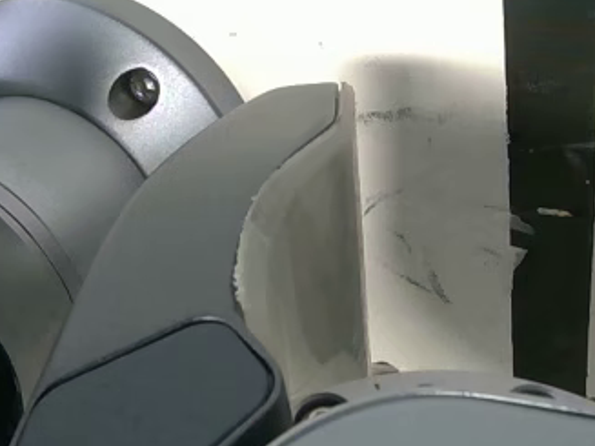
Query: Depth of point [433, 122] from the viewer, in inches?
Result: 6.6 in
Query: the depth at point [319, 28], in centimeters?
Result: 16.6 cm
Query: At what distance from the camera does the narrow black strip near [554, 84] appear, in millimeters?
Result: 151 mm
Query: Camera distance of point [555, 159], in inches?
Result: 6.3 in
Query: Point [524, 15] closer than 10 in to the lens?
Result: yes
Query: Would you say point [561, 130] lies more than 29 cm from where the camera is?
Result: no
